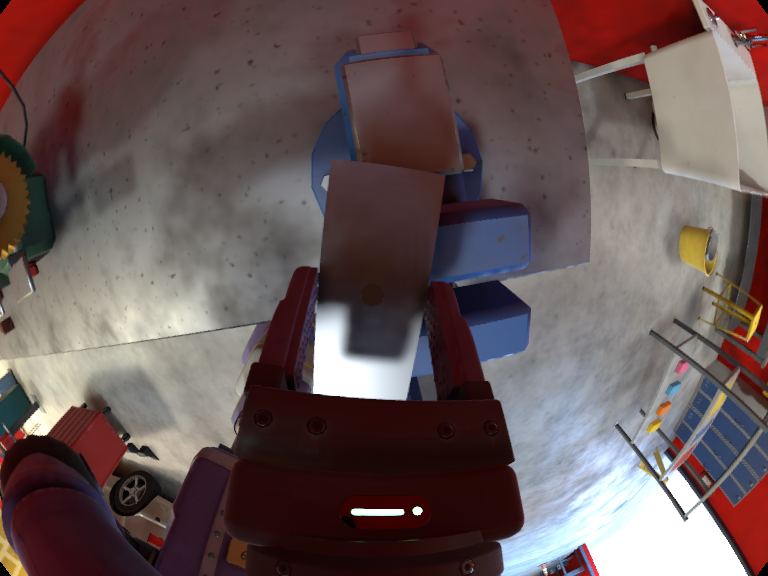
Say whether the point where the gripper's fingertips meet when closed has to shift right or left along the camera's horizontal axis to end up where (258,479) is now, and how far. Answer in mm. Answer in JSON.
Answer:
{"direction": "left", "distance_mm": 21}

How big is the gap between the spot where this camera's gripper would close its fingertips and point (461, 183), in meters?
0.12

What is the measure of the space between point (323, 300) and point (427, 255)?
0.05 meters

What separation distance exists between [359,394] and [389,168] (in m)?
0.11

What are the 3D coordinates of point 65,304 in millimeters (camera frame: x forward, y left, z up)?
(292, 606, -31)

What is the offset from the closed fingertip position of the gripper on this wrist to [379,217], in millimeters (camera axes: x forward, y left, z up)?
(-10, -3, 30)

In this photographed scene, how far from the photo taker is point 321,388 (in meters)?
0.14

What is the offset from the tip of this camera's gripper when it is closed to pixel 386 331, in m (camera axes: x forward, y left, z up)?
(0.004, -0.006, -0.021)

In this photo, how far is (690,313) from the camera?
1491mm

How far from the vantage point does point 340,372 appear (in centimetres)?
13.8

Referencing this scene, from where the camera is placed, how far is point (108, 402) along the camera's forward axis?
1.50m

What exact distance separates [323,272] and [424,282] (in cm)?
4.6

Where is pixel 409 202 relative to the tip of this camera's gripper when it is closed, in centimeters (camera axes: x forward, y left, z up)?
(-1.1, -1.6, 3.7)

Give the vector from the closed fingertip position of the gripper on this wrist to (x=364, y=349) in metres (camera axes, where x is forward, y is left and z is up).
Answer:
(0.006, 0.005, -0.030)

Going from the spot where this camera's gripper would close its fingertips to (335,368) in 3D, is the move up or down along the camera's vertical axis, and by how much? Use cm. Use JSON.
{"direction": "down", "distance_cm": 4.1}

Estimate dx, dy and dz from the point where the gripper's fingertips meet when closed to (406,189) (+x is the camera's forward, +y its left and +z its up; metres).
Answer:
(-0.013, -0.015, 0.042)

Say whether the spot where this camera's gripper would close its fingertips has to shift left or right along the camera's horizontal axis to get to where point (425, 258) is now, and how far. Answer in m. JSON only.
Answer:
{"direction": "right", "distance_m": 0.024}

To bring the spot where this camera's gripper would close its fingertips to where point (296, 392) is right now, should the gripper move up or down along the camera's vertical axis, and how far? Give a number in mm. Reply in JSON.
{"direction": "down", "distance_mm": 26}

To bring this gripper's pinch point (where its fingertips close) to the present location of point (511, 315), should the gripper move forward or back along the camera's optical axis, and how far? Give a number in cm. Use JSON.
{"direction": "forward", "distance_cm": 3.4}

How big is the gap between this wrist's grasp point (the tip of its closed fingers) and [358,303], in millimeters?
10
